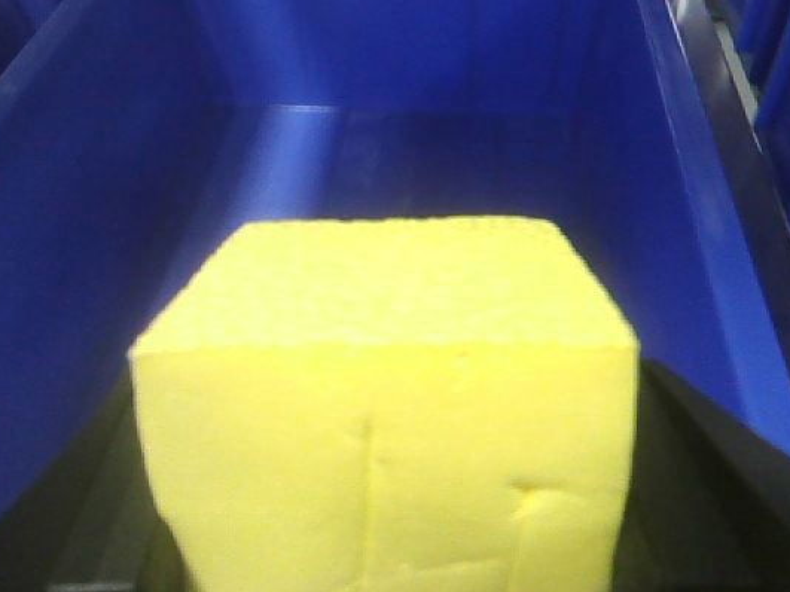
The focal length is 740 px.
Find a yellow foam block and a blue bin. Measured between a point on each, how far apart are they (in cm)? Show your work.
Yellow foam block: pixel (390, 385), depth ≈ 7.6 cm
Blue bin: pixel (406, 15), depth ≈ 56.4 cm
Offset in the image plane ≈ 17.0 cm
Depth offset = 56.4 - 7.6 = 48.8 cm
Distance = sqrt(offset in the image plane^2 + depth offset^2) = sqrt(17.0^2 + 48.8^2) = 51.7 cm
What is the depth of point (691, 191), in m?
0.32
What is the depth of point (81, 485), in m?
0.08
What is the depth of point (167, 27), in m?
0.54
